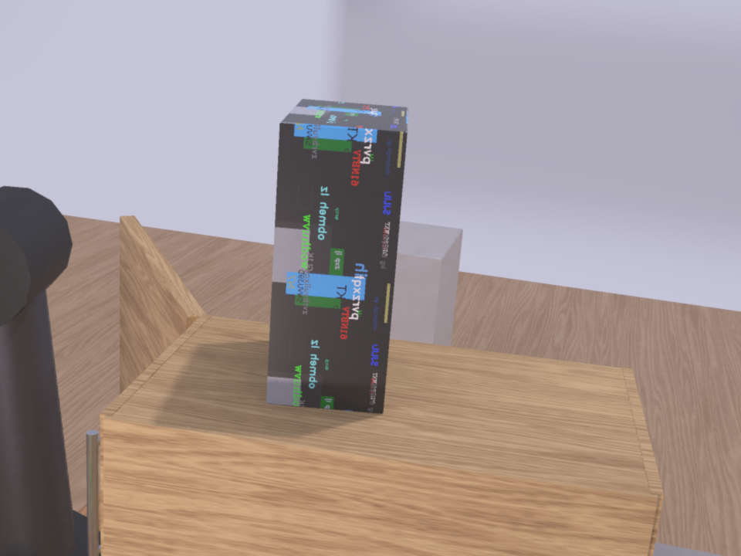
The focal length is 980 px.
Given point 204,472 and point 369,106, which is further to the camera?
point 369,106

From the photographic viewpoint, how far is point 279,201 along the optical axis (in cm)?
50.3

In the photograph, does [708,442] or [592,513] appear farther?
[708,442]

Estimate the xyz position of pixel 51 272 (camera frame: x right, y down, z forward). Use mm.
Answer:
(-303, -5, 931)

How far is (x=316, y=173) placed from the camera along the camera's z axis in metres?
0.498

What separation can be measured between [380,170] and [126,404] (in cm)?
18.4

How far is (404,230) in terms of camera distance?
365.6 centimetres

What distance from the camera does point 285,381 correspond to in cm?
53.2

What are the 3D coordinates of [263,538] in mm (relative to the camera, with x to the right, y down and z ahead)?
(-56, 135, 510)

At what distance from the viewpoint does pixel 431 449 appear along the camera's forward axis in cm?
49.9

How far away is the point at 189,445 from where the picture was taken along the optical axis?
50.2cm

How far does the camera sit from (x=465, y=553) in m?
0.494

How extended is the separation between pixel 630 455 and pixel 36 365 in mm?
618

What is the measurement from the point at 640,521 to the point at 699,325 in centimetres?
418.7

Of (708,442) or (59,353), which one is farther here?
(59,353)

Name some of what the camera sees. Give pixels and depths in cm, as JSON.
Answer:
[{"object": "box", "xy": [335, 254], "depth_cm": 51.0}]

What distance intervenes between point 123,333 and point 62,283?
3583 millimetres

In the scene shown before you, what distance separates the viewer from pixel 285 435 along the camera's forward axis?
0.503 meters
